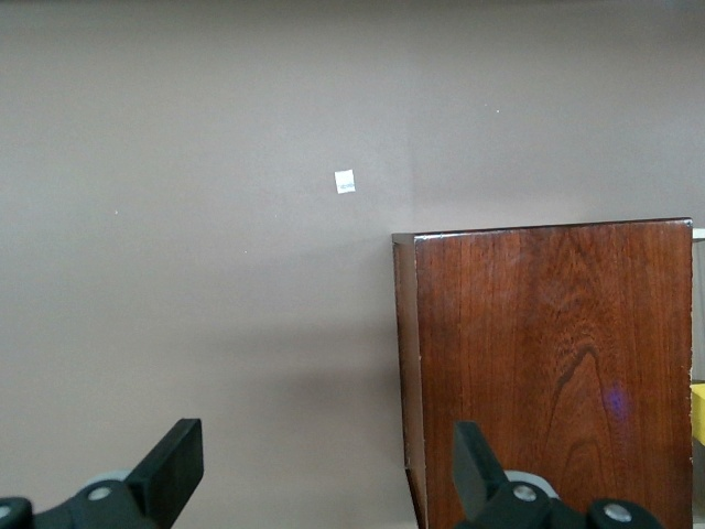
the box at (551, 365) left/right from fingers (cm) = right: 19
the box at (551, 365) depth (from camera) (cm) = 39
